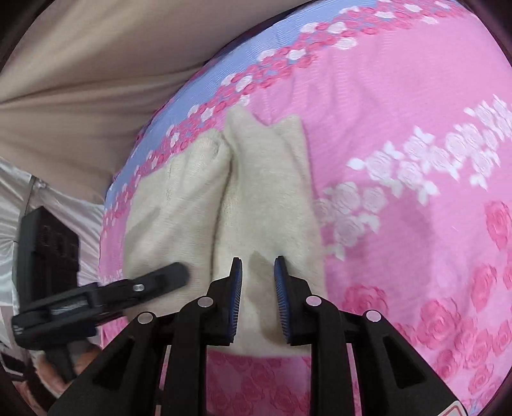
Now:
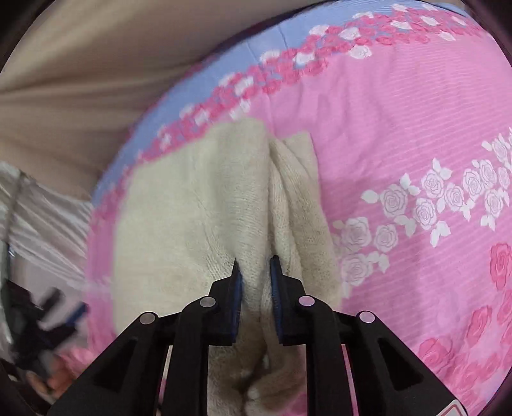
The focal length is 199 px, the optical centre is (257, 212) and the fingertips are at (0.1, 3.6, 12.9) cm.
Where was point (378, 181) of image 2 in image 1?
[363, 150]
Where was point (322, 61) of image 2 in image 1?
[312, 55]
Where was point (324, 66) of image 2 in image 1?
[313, 59]
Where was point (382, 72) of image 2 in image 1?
[366, 58]
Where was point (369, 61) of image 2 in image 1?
[354, 50]
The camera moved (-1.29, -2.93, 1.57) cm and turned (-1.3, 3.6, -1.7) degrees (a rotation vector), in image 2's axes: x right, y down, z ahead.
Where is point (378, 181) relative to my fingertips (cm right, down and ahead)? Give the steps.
Same point in image 1: (363, 150)
Lens distortion: too large to triangulate
Depth by eye: about 13.7 cm
Right of the camera: about 9.7 cm
Down from the camera: about -2.5 cm
From the fingertips = (right, down, depth) - fingertips = (9.7, -2.5, 13.7) - (0.1, 3.6, 12.9) = (9.6, -6.1, 0.8) cm
Is that point where the fingertips would close? no
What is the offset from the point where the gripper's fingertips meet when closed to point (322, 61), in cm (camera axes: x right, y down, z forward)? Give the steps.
Same point in image 1: (312, 55)
Lens distortion: significant, but it mostly cancels in the depth
Corrected for the turn = (312, 55) rotated by (1.3, -3.6, 1.7) degrees = (304, 52)
Parallax in x = 304 - 322 = -18 px
Pixels from centre = 304 - 257 = 47 px
Depth = (focal length * move right - pixels from centre * move ahead) / parallax = (199 * (-1.29) - 47 * 1.57) / (-18) = (-256.71 - 73.79) / (-18) = -330.5 / (-18) = 18.4 cm
Right of the camera: about 8.1 cm
Down from the camera: about -18.7 cm
From the fingertips = (right, down, depth) - fingertips = (8.1, -18.7, 18.4) - (0.1, 3.6, 12.9) = (8.0, -22.3, 5.5) cm
Is that point where the fingertips would close? no
